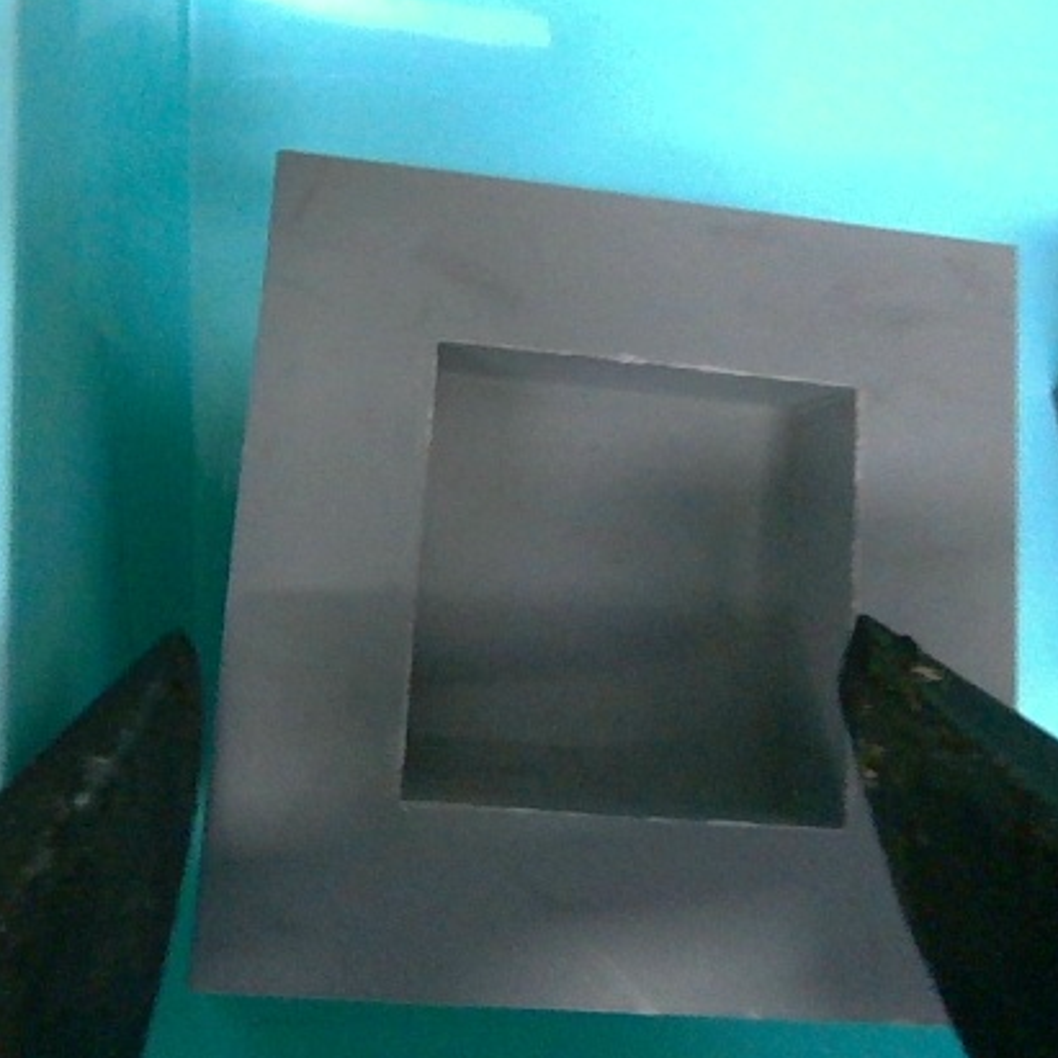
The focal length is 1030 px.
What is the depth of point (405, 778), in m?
0.11
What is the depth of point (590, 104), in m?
0.20
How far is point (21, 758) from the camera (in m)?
0.09
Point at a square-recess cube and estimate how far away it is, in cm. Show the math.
Position in the image: (593, 459)
Edge pixels: (585, 1006), (663, 202)
Size in pixels = √((663 − 585)² + (1006 − 202)²) = 808 px
Real size ≈ 8.7 cm
Depth = focal length × real size ÷ size in pixels = 1030 × 8.7 ÷ 808 = 11.1 cm
